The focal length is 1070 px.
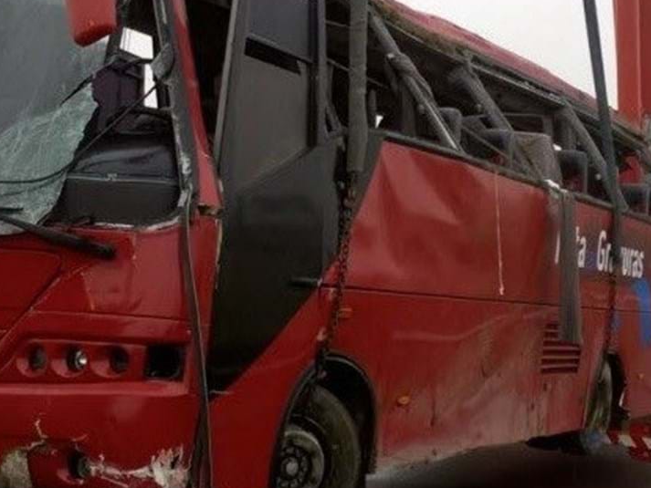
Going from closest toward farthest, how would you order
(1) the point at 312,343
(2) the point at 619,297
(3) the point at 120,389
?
(3) the point at 120,389 → (1) the point at 312,343 → (2) the point at 619,297

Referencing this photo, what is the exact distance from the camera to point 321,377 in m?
4.15

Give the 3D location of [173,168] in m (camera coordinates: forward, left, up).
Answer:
(3.50, 0.49, 0.24)

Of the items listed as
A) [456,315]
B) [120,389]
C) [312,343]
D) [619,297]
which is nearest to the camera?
[120,389]

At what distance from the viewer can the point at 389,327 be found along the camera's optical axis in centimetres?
455

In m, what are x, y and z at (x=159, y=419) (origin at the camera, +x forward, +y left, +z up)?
(3.35, 0.52, -0.55)

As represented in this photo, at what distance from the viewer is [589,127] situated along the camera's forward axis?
7.40 m

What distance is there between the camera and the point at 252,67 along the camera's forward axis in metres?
3.83

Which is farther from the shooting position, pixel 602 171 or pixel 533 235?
pixel 602 171

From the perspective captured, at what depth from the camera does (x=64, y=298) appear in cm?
339

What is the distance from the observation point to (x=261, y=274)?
3.78m

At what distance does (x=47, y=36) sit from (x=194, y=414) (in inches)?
55.1

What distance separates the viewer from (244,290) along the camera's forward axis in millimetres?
3712

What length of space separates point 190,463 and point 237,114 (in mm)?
1195

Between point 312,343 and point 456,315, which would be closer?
point 312,343

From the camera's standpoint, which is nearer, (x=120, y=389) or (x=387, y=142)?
(x=120, y=389)

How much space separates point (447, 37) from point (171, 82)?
2601 millimetres

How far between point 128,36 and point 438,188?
174cm

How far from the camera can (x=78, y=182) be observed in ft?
11.3

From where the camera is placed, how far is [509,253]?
5535 mm

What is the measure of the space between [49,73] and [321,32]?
1087 mm

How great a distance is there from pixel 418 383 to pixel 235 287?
1.41 meters

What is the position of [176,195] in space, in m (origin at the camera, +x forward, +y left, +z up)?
(3.45, 0.47, 0.15)
